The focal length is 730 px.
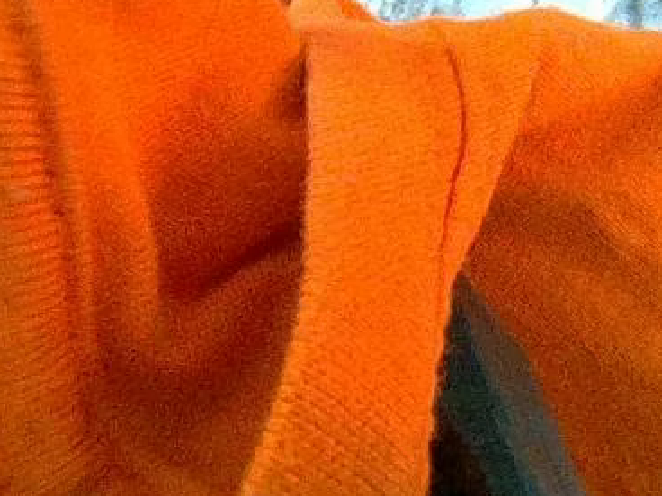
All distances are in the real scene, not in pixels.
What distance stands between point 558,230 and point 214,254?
0.160 feet

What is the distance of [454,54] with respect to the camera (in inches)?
3.27

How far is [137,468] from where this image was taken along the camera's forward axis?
71 mm

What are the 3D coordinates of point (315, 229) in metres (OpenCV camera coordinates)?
(-0.001, -0.002, 0.064)

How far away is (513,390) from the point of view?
0.067m

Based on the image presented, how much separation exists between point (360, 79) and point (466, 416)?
3.4cm

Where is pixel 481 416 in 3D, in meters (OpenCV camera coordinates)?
(0.013, 0.014, 0.065)

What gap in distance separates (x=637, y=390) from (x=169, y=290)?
0.063 m

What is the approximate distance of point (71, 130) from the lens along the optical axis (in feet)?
0.212

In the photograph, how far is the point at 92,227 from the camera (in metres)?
0.069

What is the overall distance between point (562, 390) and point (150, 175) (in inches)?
2.42

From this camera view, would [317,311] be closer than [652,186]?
Yes

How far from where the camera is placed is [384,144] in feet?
0.229

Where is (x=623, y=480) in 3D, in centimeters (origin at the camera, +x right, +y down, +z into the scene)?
(3.8, 3.0, 10.0)

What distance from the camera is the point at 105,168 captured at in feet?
0.226

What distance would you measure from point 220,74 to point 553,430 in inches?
1.90

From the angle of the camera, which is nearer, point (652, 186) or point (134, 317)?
point (134, 317)

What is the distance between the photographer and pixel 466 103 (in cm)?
7.9

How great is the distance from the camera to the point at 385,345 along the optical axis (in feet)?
0.204

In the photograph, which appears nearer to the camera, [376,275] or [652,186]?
[376,275]

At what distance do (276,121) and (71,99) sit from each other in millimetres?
23
